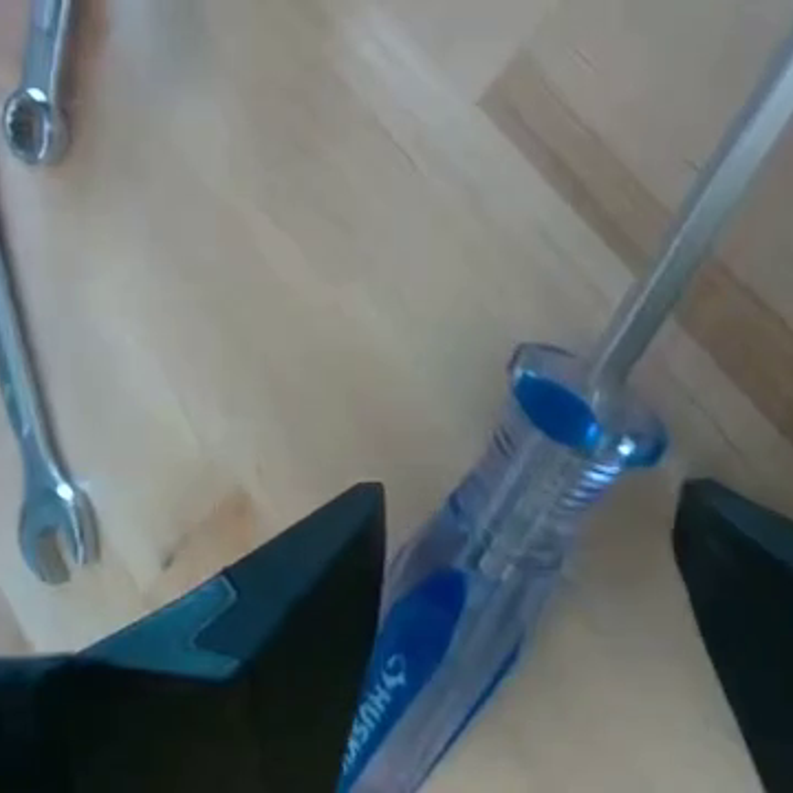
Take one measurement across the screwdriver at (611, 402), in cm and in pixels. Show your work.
Actual span ≈ 2.2 cm
Opposite edges: (517, 347), (666, 434)
Span in pixels = sqrt((666 - 517)^2 + (434 - 347)^2) = 173 px
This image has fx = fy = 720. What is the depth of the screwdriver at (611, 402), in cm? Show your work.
Depth = focal length * actual span / span in pixels = 720 * 2.2 / 173 = 9.2 cm
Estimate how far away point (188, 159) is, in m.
0.116
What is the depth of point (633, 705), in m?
0.098
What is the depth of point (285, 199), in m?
0.110
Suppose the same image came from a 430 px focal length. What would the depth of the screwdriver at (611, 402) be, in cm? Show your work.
Depth = focal length * actual span / span in pixels = 430 * 2.2 / 173 = 5.5 cm
